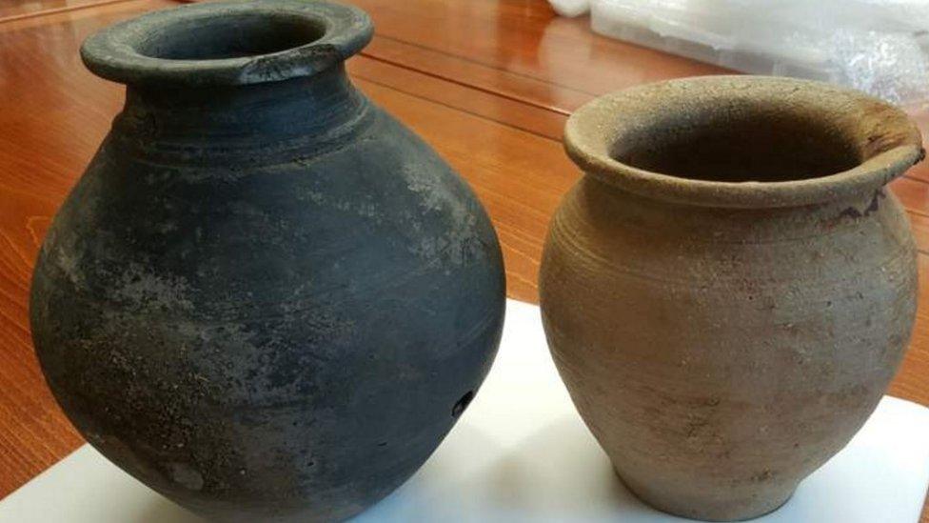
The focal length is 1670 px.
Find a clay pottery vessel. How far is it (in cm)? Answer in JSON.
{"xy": [730, 282], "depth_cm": 58.7}
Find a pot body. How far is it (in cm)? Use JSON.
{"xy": [266, 299], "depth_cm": 56.9}
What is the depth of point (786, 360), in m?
0.590
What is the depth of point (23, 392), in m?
0.763
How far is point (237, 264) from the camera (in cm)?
57.0
